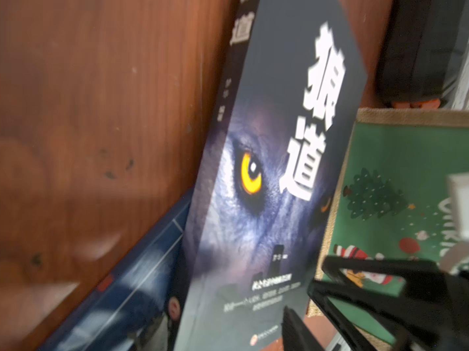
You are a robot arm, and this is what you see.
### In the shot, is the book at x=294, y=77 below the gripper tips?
No.

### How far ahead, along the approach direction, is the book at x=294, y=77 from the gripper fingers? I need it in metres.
Around 0.066m forward.

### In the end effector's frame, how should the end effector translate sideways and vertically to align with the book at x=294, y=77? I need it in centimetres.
Move the gripper 3.5cm right and 8.5cm up.

